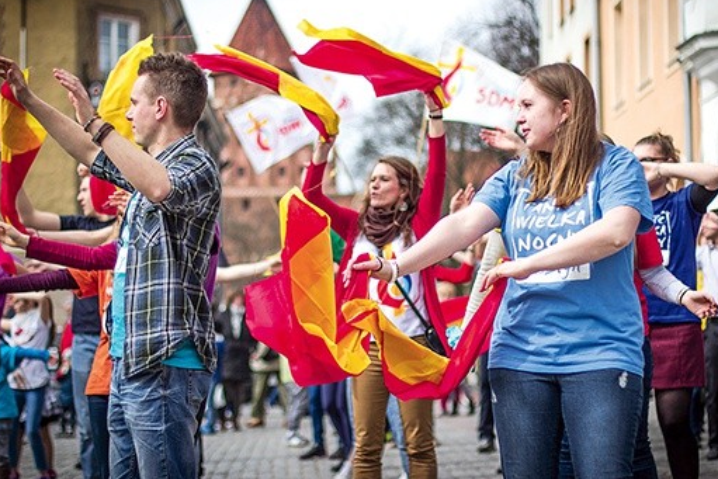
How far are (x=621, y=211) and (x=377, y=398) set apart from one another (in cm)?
311

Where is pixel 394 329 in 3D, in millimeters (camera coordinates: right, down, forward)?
(165, 423, 6711)

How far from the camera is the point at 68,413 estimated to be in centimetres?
2391

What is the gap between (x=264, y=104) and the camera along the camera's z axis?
602 inches

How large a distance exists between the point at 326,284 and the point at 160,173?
2155mm

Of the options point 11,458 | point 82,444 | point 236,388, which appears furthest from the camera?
point 236,388

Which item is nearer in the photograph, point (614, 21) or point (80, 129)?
point (80, 129)

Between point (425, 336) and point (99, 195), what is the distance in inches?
95.6

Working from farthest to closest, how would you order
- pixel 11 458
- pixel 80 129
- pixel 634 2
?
1. pixel 634 2
2. pixel 11 458
3. pixel 80 129

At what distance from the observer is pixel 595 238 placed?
15.4ft

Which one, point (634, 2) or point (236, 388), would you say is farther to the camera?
point (634, 2)

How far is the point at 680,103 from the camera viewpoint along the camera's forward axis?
948 inches

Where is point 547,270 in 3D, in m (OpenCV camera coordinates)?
(0.63, 0.10, 4.74)

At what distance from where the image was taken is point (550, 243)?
491cm

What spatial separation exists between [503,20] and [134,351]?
47849 millimetres

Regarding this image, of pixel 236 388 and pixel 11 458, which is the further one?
pixel 236 388

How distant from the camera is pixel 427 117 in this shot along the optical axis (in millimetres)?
7812

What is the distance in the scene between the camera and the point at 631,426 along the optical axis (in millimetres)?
4740

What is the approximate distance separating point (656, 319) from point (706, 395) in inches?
309

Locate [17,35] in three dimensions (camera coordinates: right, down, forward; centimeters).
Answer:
(-980, -585, 4100)

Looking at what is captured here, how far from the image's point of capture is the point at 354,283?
781 cm

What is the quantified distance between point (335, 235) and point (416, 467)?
1.67 meters

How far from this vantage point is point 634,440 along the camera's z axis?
4.77 metres
